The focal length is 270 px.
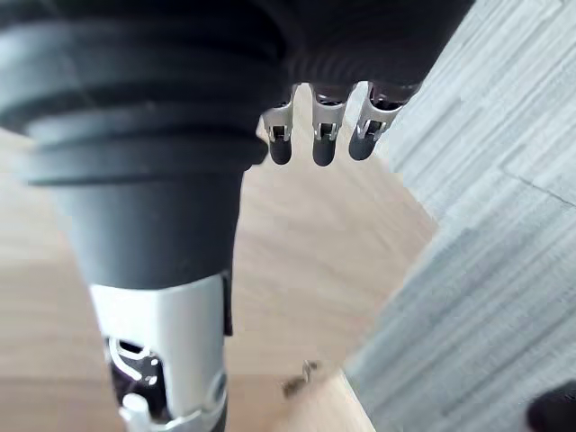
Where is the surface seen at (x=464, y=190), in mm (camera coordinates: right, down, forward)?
(428, -87, 620)

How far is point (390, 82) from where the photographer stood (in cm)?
8.1

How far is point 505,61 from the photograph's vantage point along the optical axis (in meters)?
0.642

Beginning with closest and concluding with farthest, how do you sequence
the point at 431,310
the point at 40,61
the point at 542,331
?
1. the point at 40,61
2. the point at 542,331
3. the point at 431,310

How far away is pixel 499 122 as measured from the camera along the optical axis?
610 mm

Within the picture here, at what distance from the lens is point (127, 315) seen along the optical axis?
5.6 centimetres

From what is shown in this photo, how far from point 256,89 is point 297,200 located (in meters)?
0.363

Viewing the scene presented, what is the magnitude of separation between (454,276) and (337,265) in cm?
27.6

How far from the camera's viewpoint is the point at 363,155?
169mm

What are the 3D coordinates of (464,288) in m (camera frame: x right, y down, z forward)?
(0.388, 0.128, 0.562)

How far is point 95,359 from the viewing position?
0.352 meters

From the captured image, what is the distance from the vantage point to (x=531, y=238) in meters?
0.508

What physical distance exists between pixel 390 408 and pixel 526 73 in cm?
82.5

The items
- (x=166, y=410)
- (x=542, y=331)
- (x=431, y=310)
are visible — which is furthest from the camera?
(x=431, y=310)

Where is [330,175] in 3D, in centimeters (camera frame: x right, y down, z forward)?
(8.0, -8.3, 42.9)

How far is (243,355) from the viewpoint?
496 millimetres

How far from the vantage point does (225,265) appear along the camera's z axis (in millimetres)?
66

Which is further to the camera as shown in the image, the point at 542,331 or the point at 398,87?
the point at 542,331

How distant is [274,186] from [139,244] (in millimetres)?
339

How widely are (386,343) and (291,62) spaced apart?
2.306ft

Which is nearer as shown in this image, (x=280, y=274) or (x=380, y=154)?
(x=280, y=274)

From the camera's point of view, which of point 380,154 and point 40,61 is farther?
point 380,154

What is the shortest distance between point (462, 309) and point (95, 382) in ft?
2.158
